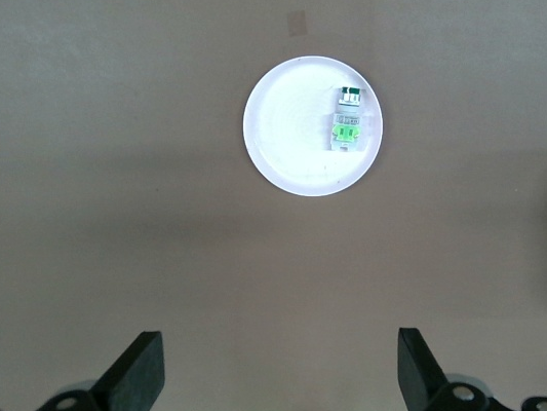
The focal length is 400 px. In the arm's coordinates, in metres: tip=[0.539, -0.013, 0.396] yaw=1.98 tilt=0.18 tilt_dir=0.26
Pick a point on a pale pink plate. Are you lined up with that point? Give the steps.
Pale pink plate: at (289, 133)
Spot straight below the gripper: (307, 157)
Offset right in the image: about -0.023 m
Offset up in the image: about 0.034 m
Image right, in the arm's axes = (cos(yaw), sin(yaw)) = (cos(1.98), sin(1.98)) = (-0.398, 0.917)
Image up, in the arm's axes = (-sin(yaw), cos(yaw)) = (-0.917, -0.398)
Move = offset right * image right + offset up * image up = -0.023 * (-0.398, 0.917) + 0.034 * (-0.917, -0.398) = (-0.022, -0.035) m
Target = tip + move = (0.539, -0.013) + (-0.022, -0.035) = (0.517, -0.048) m
Length of the move = sqrt((-0.022)^2 + (-0.035)^2) = 0.041 m
Lined up (within 0.02 m)? 0.041 >= 0.02, so no
